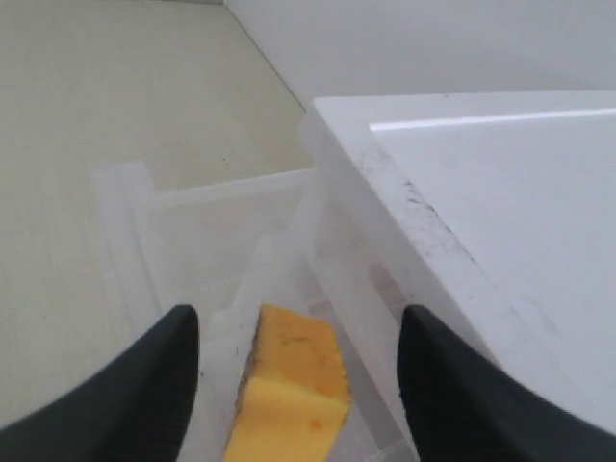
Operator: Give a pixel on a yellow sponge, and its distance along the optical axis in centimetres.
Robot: (290, 380), 11.4 cm
